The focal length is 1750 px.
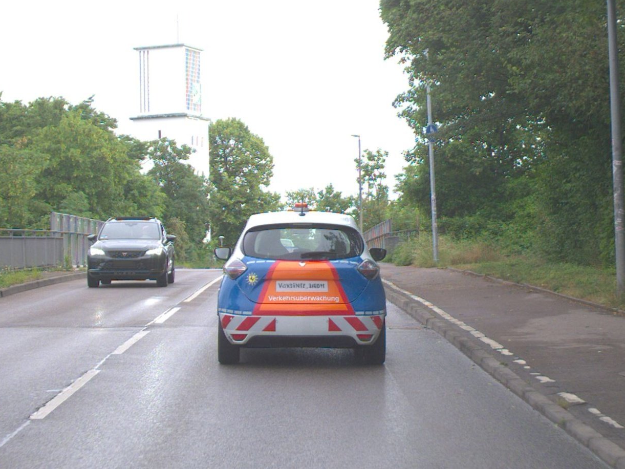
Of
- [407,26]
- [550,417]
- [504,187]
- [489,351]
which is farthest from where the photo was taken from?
[504,187]

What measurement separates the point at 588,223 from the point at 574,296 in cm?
938

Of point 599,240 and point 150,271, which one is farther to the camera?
point 150,271

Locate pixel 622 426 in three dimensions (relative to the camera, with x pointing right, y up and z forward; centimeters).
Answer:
(214, -132, 1213)

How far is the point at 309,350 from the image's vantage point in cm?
1696

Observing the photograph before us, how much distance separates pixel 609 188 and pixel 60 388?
21.4 meters

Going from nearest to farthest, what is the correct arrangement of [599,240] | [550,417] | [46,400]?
[550,417]
[46,400]
[599,240]

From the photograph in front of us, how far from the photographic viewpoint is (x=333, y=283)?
55.0 feet

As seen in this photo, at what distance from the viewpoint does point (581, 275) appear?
3319cm

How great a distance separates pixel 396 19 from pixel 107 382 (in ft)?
78.4

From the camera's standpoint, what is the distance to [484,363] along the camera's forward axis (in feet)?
59.1

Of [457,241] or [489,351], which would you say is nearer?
[489,351]

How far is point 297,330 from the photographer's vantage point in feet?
54.7

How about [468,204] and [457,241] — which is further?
[468,204]

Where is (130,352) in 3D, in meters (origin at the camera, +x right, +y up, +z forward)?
(-1.99, -1.28, 19.18)

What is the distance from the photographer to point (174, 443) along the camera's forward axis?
11.7 metres

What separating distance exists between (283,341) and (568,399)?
11.7 feet

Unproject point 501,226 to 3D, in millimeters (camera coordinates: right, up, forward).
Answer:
(6789, 288, 63015)

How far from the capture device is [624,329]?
20.5m

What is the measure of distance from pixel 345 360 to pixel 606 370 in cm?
245

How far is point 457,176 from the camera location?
6460 cm

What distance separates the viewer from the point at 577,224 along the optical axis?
125ft

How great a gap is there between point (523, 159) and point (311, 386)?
163 feet
